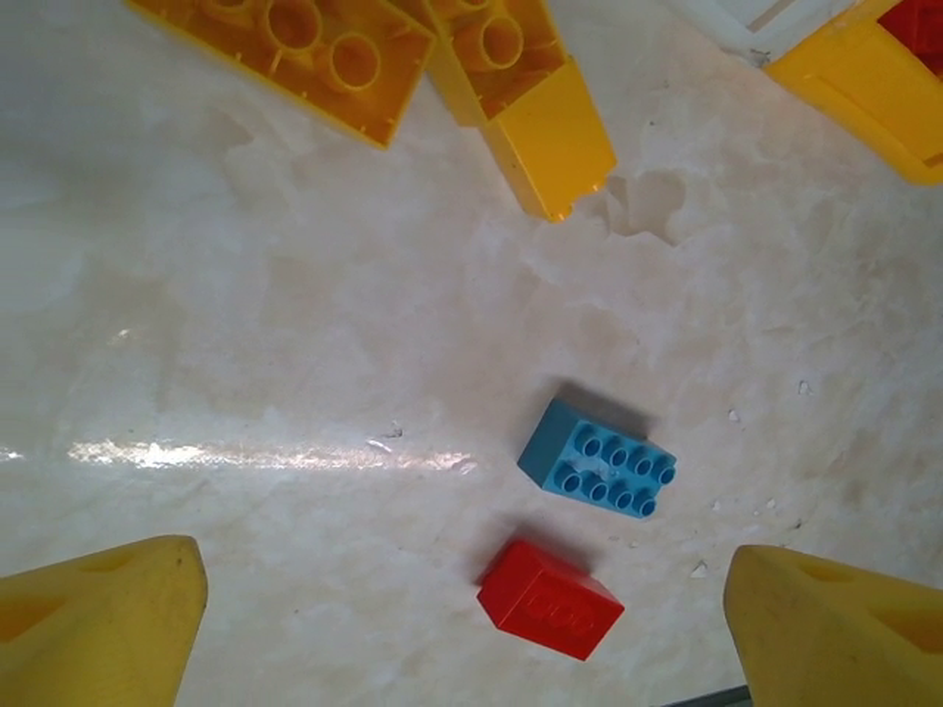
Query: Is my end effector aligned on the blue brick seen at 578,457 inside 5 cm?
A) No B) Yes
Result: A
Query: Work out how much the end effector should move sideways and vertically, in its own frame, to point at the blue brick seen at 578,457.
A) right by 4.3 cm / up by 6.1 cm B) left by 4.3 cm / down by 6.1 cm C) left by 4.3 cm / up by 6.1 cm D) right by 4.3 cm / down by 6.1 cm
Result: D
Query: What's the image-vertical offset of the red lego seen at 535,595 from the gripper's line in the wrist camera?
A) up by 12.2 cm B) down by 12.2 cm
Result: B
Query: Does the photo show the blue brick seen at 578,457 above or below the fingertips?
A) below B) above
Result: B
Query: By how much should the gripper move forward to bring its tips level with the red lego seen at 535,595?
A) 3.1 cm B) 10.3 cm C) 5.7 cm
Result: B
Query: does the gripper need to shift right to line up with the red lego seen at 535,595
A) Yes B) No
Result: A
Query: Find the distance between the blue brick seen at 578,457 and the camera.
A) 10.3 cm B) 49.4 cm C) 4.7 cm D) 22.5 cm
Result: D
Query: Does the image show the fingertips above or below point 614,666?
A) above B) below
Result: A
